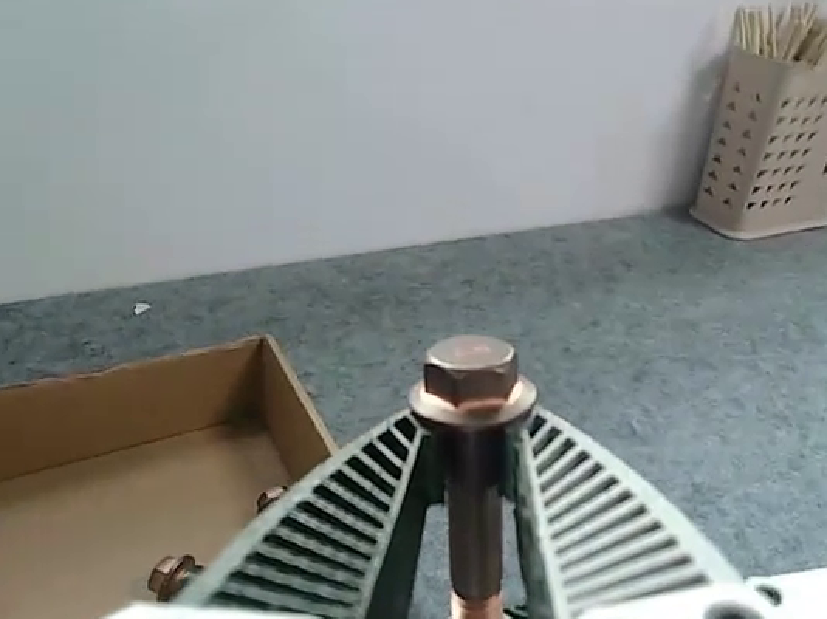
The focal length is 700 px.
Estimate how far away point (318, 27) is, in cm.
44.5
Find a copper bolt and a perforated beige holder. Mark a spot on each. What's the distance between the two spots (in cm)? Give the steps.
Copper bolt: pixel (174, 570), depth ~ 28.1 cm
Perforated beige holder: pixel (790, 119), depth ~ 60.4 cm
Gap in the image plane ~ 46.7 cm
Depth gap = 60.4 - 28.1 = 32.3 cm
Distance = sqrt(gap in the image plane**2 + depth gap**2) = sqrt(46.7**2 + 32.3**2) = 56.8 cm
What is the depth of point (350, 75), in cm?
47.2
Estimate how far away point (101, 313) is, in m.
0.442
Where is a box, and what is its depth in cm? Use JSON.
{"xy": [143, 461], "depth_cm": 34.5}
